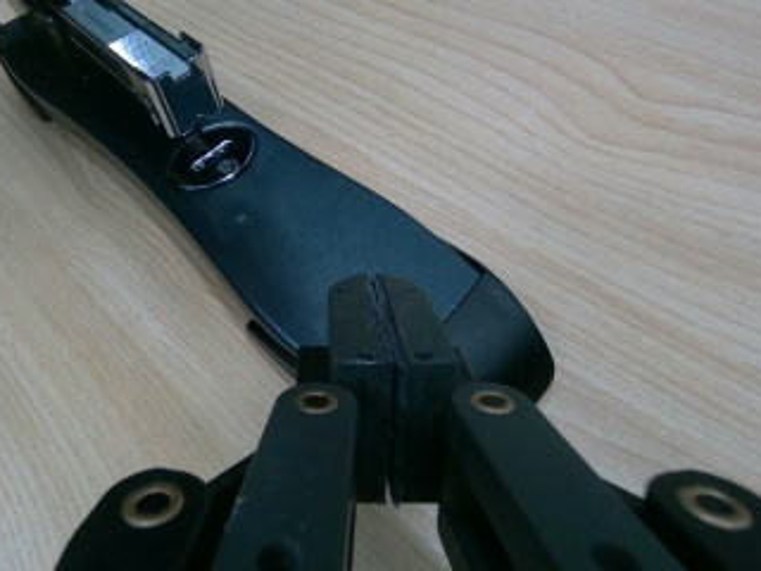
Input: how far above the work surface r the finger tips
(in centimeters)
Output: 2.1 cm
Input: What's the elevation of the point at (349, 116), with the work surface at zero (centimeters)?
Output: 0.0 cm
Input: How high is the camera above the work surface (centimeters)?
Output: 12.0 cm
